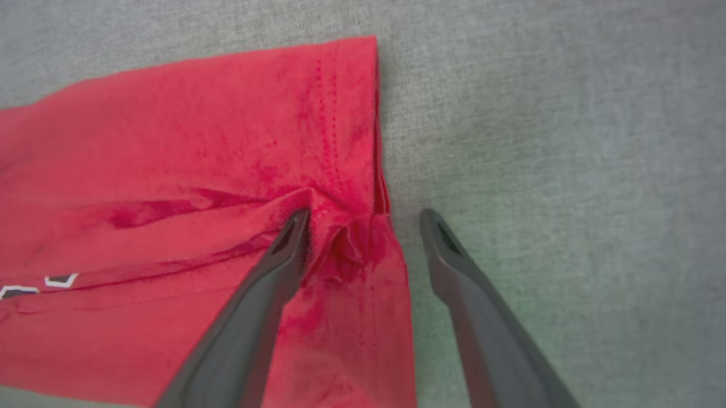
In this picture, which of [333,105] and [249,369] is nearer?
[249,369]

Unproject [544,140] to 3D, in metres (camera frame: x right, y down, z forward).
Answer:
(0.061, -0.020, 0.091)

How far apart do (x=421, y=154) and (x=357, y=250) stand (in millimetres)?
41

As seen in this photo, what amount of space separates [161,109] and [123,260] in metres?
0.064

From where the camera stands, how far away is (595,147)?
8.9 cm

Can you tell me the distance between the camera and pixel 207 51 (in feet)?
0.357

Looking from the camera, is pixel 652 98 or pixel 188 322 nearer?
pixel 652 98

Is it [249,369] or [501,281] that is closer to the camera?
[249,369]

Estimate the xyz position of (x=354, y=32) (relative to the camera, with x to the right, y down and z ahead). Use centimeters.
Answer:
(-0.3, -6.1, 9.9)

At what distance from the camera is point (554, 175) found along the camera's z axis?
0.300ft

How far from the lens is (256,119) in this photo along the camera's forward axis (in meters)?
0.099

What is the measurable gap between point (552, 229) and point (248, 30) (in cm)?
13.3

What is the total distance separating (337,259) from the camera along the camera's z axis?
3.99 inches

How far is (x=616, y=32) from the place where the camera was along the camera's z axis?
8.6 cm

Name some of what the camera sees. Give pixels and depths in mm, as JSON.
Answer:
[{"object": "garment", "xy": [198, 170], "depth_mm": 104}]

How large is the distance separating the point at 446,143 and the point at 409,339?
7.3 centimetres

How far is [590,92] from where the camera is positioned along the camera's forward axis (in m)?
0.088

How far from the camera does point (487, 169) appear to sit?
9.5cm
